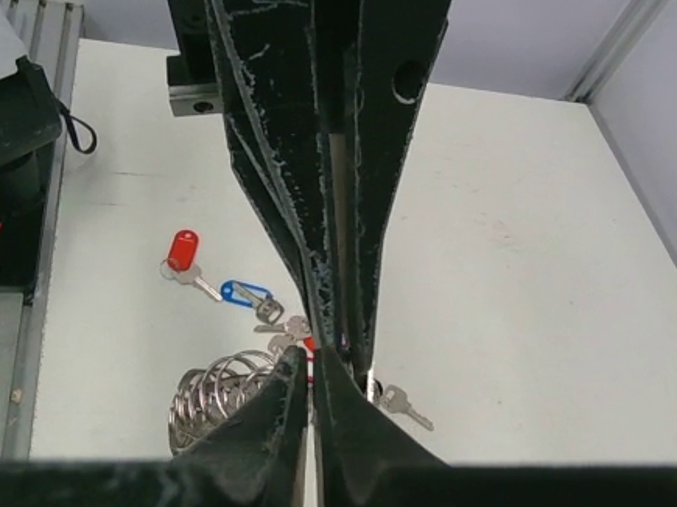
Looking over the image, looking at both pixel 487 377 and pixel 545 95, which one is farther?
pixel 545 95

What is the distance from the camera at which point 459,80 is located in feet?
3.019

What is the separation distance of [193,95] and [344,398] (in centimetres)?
11.8

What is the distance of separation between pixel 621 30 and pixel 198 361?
2.468 feet

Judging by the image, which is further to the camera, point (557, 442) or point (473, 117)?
point (473, 117)

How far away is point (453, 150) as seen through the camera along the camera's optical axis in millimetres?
766

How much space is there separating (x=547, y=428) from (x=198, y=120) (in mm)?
478

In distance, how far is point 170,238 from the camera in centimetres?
56.4

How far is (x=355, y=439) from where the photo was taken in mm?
87

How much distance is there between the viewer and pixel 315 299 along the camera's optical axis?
0.513 ft

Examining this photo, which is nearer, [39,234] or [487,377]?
[39,234]

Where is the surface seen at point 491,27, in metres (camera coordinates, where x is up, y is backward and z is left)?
(0.309, -0.852, -0.208)

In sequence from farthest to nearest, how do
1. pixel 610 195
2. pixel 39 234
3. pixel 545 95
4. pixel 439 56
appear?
pixel 545 95 → pixel 439 56 → pixel 610 195 → pixel 39 234

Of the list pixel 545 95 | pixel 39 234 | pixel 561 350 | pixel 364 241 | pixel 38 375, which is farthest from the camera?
pixel 545 95

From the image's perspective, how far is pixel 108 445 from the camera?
43.6 cm

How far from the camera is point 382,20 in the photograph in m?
0.124

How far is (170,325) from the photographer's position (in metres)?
0.510

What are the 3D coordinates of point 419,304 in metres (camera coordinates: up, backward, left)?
(-0.051, -0.602, -0.080)

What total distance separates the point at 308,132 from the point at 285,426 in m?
0.069

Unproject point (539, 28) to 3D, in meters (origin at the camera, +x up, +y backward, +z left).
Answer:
(0.312, -0.867, -0.279)

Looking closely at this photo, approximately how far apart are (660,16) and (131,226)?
73.7cm

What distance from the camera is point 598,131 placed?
34.96 inches

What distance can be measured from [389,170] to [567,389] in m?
0.517
